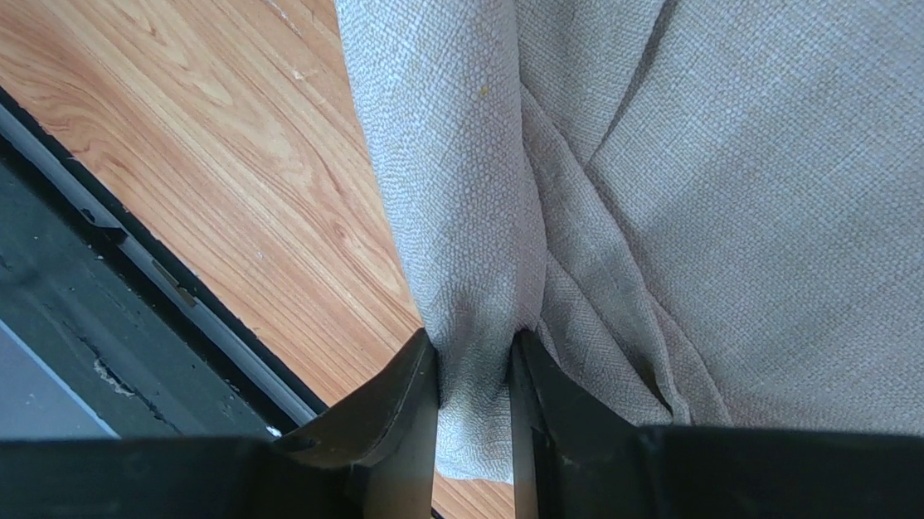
Please say distance from gripper finger tip until the fabric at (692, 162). (in inches) Answer: 2.8
